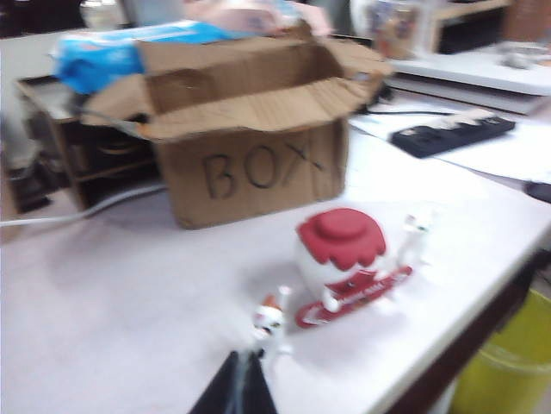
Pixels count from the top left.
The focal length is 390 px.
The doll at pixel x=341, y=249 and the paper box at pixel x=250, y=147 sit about 162 millimeters from each other.
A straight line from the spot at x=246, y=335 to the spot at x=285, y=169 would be 179 millimeters long.
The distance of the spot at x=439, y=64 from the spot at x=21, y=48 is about 675 millimeters.
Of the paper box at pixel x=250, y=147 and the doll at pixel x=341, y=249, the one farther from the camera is the paper box.
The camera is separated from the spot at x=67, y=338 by 291 millimeters.
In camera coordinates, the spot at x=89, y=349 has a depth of 281 millimeters.
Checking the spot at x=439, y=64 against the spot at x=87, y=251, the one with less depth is the spot at x=87, y=251.
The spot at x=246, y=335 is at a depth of 284 millimeters.
